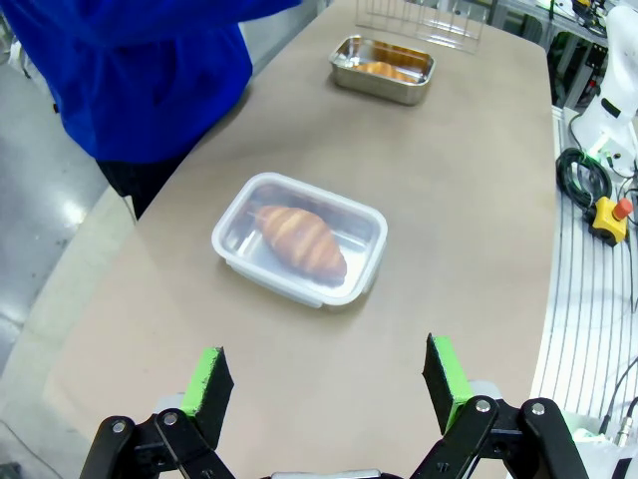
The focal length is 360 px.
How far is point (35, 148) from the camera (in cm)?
188.5
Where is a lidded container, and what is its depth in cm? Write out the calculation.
Position in the image: (300, 240)
Edge pixels: (223, 214), (376, 269)
Apparent span = √((376 - 223)² + (269 - 214)²) = 163 px
Physical span ≈ 19.5 cm
Distance from the camera = focal length × physical span / apparent span = 360 × 19.5 / 163 = 43.1 cm
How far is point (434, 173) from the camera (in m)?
0.536
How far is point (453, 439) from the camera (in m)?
0.081
